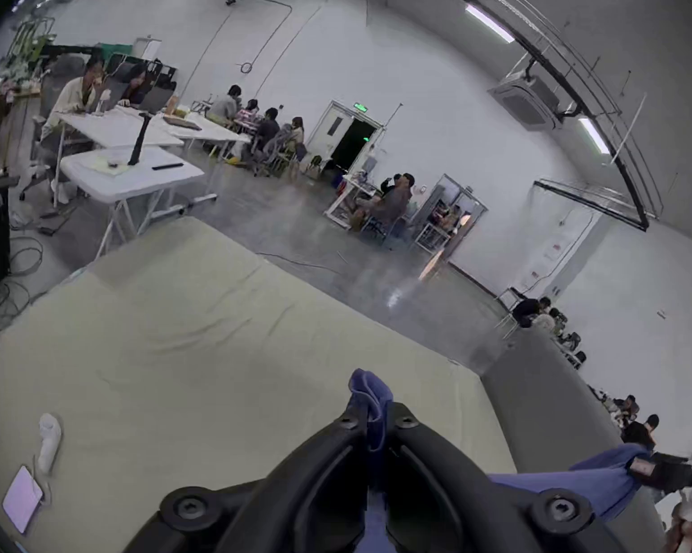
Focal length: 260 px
### Which is farther from the spot the photo was taken from, the point at (449, 280) or the point at (231, 477)?
the point at (449, 280)

### Which is farther from the spot the photo was taken from, the point at (365, 357) or the point at (258, 237)?
the point at (258, 237)

### Which is farther from the spot the photo was taken from, the point at (335, 103) or the point at (187, 115)?
the point at (335, 103)

### Is the point at (512, 420) more than 5.8 feet from where the picture was taken?
no

